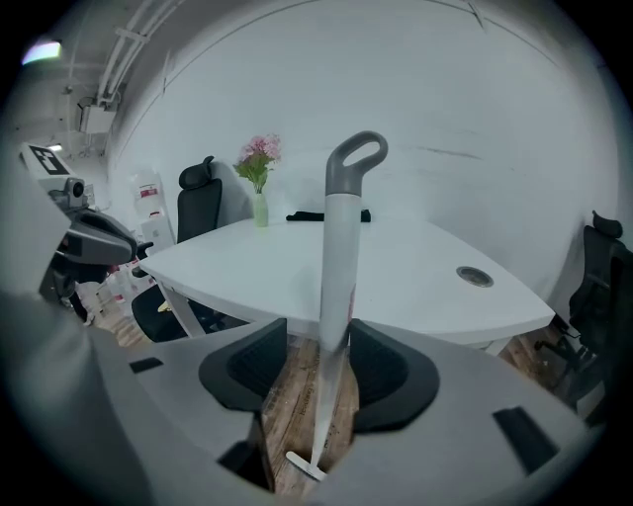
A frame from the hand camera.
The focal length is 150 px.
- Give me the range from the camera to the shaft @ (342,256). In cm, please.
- 8.7 centimeters.
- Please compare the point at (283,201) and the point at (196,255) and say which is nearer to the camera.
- The point at (196,255).
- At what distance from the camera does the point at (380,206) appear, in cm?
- 61.1 centimeters.
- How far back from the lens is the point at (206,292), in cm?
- 19.0 centimeters.
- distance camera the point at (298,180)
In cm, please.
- 66.5 centimeters.
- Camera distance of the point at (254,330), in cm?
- 7.3 centimeters.
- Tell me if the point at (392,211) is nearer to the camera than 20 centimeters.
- No.
